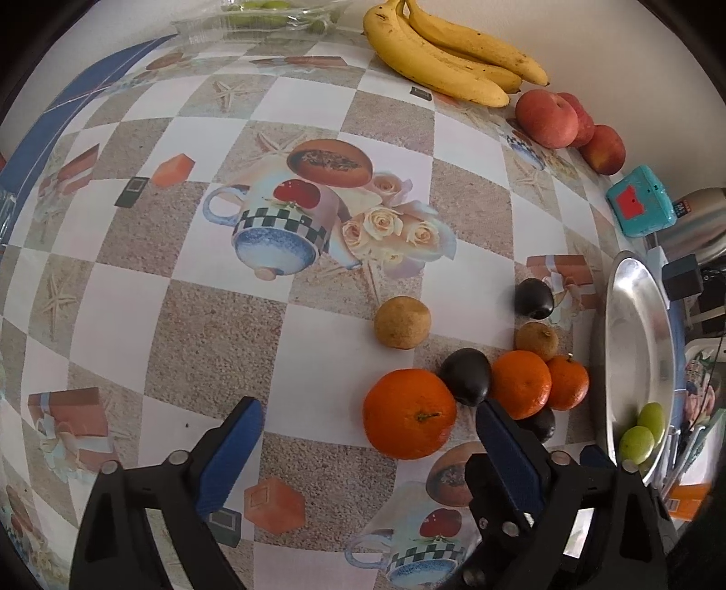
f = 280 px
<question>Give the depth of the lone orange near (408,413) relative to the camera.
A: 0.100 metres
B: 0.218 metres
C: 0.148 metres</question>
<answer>A</answer>
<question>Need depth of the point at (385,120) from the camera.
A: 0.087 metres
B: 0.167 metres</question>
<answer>B</answer>
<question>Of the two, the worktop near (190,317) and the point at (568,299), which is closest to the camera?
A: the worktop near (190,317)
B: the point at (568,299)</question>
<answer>A</answer>
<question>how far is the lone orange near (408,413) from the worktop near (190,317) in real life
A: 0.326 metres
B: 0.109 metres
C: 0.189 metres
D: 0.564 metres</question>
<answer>B</answer>
